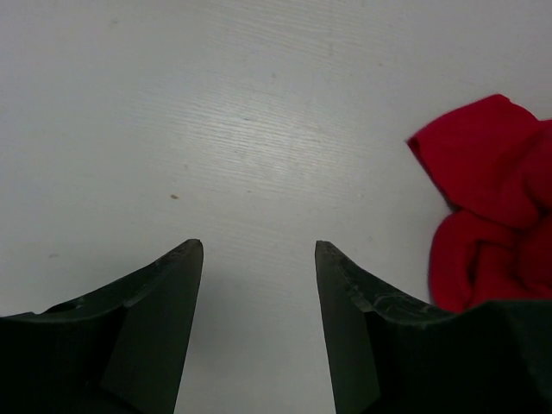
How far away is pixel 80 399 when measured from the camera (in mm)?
63

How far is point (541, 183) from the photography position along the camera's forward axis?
0.310m

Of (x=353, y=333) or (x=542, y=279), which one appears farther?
(x=542, y=279)

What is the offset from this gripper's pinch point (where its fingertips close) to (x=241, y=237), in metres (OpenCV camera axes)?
(-0.022, 0.010, 0.181)

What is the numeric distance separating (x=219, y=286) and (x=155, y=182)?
0.382 feet

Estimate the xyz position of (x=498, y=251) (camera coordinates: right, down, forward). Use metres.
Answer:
(0.235, 0.042, 0.344)

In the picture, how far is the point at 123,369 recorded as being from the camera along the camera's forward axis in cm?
7.3

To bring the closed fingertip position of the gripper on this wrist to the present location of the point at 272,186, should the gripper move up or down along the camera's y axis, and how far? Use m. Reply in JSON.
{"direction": "up", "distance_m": 0.040}

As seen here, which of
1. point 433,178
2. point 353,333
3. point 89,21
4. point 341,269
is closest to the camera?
point 353,333

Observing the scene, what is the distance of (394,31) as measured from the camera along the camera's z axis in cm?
35.0

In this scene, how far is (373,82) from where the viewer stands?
1.141 feet

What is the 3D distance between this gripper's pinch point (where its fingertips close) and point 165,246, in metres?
0.195

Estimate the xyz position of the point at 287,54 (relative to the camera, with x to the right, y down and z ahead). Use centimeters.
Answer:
(1.8, -15.4, 33.4)

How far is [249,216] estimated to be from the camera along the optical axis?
1.086ft

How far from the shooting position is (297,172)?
1.108 feet

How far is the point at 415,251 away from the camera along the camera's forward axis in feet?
1.175

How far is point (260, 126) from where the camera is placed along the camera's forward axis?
33.1 centimetres

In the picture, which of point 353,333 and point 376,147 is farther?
point 376,147

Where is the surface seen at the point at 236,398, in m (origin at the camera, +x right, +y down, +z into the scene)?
(-0.032, 0.186, 0.332)

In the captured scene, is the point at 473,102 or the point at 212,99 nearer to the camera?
the point at 212,99

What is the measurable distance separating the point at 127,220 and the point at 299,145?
7.09 inches

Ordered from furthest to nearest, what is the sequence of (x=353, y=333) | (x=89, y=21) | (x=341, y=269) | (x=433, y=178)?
(x=433, y=178) → (x=89, y=21) → (x=341, y=269) → (x=353, y=333)

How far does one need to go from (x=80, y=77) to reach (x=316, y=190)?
24.4 cm

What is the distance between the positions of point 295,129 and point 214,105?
82 millimetres

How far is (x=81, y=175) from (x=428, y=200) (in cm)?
34.6

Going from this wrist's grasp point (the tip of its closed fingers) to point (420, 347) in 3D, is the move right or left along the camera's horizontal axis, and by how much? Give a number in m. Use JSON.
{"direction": "right", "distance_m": 0.027}

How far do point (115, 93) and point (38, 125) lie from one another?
2.87 inches
